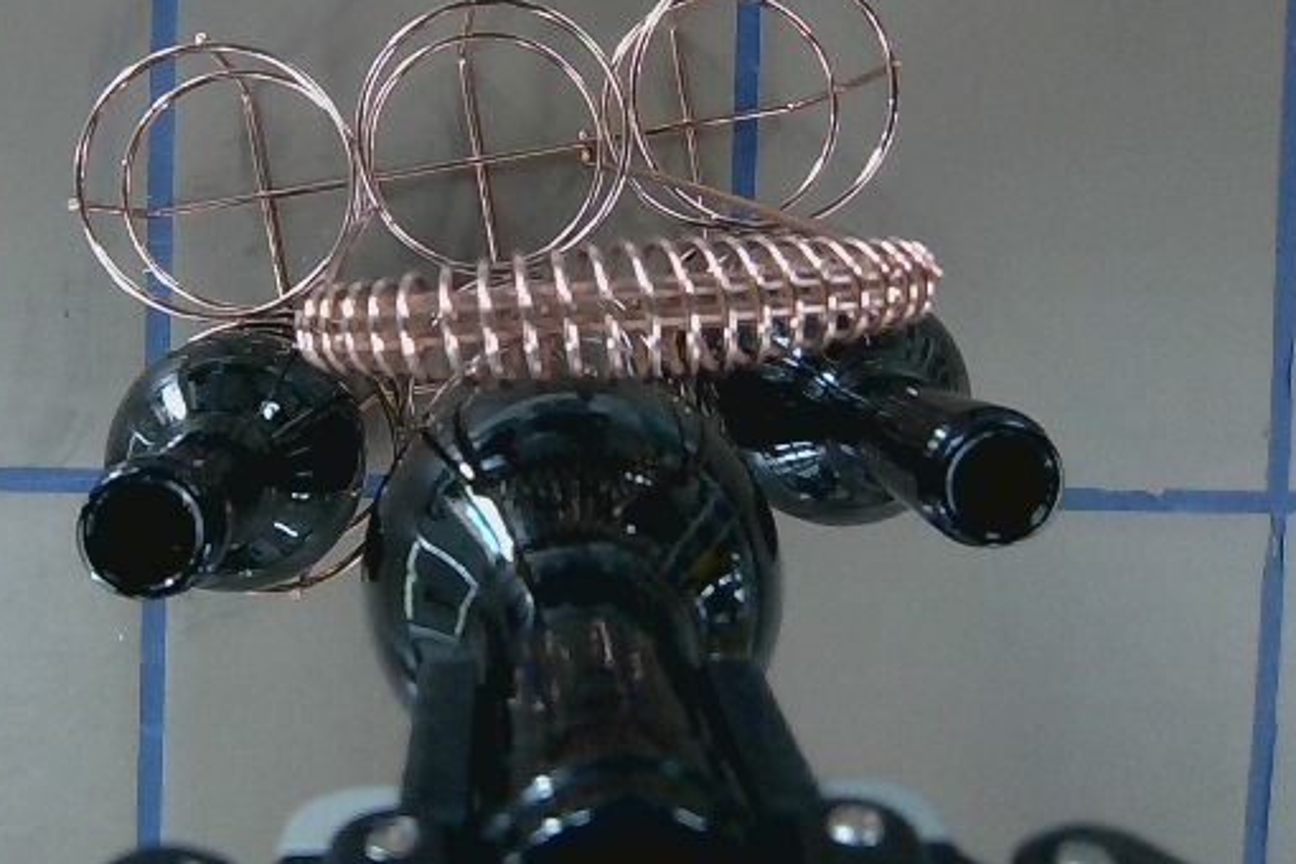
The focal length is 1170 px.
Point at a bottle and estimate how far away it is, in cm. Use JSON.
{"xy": [227, 489], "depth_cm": 23.9}
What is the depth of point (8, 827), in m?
0.482
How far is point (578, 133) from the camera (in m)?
0.480
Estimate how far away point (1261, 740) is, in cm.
50.9
